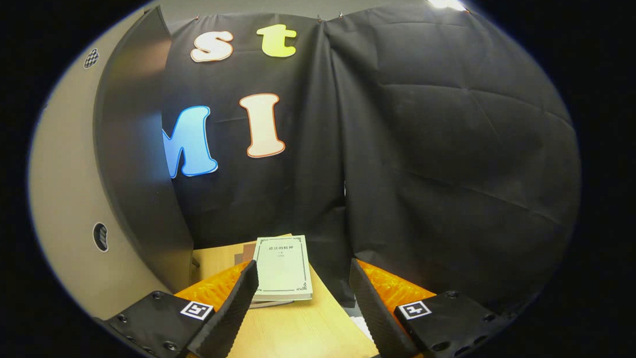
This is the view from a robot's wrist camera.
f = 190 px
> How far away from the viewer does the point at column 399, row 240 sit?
63.5 centimetres
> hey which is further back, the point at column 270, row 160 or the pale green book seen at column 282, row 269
the point at column 270, row 160
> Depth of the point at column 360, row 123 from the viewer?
70.3 centimetres
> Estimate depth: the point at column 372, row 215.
71.7 centimetres
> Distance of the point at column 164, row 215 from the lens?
34.5 centimetres
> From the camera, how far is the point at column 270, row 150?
78.6 centimetres
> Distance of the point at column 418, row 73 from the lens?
47.8 centimetres
